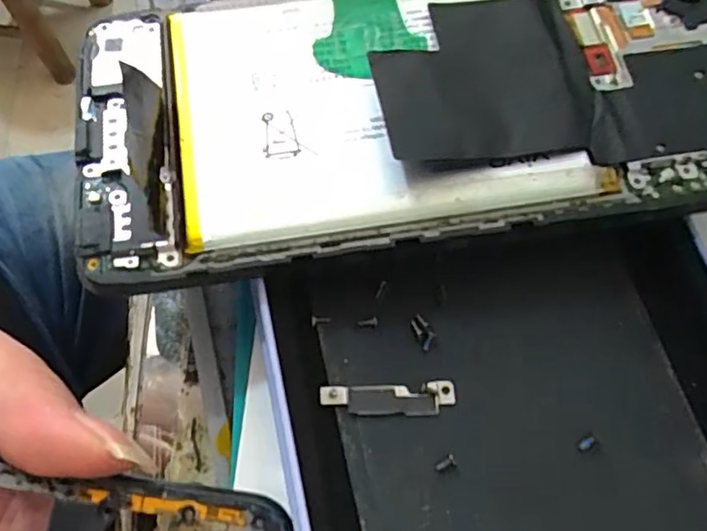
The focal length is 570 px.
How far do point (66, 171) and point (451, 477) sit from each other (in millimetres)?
395

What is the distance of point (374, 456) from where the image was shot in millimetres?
116

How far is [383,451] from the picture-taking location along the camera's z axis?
0.117 m

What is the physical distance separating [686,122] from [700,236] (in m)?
0.026

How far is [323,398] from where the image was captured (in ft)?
0.393

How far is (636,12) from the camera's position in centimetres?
14.7

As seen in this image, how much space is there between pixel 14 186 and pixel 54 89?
85.9cm

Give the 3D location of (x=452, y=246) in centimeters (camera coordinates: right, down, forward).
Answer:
(2.1, -0.4, 12.3)

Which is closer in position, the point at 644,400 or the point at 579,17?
the point at 644,400

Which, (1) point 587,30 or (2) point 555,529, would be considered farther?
(1) point 587,30

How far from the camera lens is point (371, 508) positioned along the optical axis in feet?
0.369

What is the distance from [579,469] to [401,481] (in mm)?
36

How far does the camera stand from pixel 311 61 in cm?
13.3

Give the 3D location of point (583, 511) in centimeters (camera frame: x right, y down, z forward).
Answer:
(4.5, 4.8, 11.5)

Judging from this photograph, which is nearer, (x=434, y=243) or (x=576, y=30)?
(x=434, y=243)

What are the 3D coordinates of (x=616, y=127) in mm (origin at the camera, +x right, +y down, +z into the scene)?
(58, -30, 132)

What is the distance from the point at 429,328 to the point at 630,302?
1.79 inches

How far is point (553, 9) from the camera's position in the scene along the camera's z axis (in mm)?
148

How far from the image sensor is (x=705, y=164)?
0.429 ft

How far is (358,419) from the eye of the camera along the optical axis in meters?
0.119
